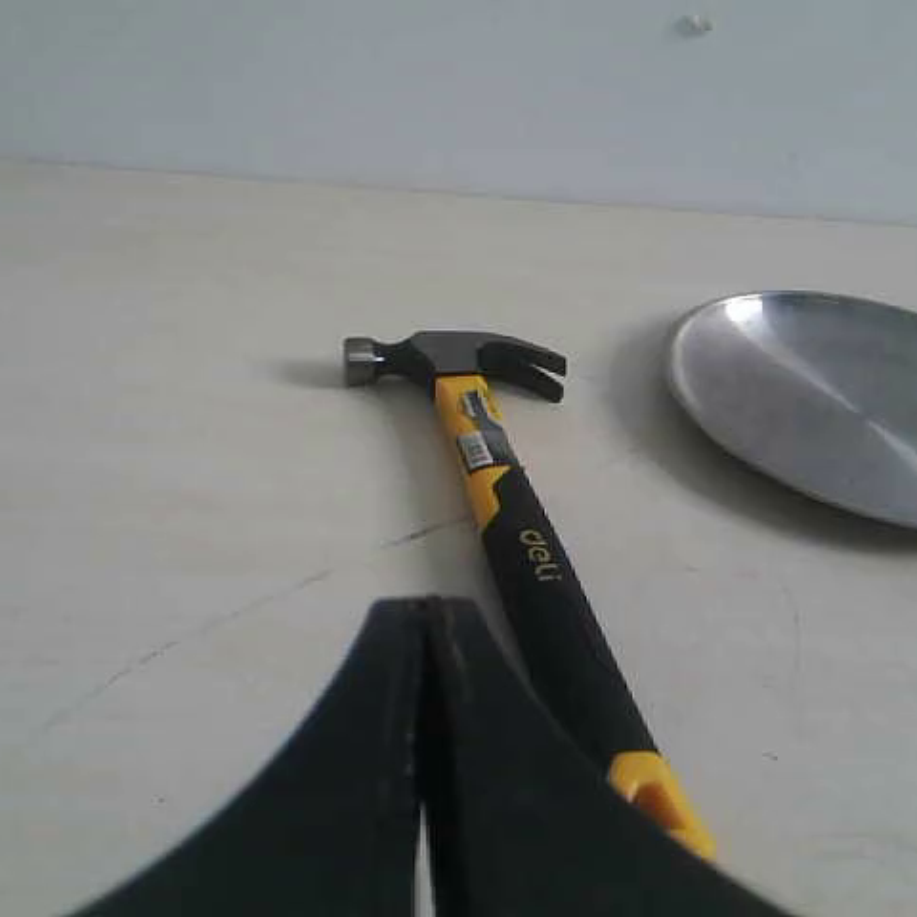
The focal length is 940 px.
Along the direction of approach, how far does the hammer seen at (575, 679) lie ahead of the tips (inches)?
6

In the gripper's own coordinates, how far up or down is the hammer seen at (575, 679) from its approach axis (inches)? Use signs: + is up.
-4

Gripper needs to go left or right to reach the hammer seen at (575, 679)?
right

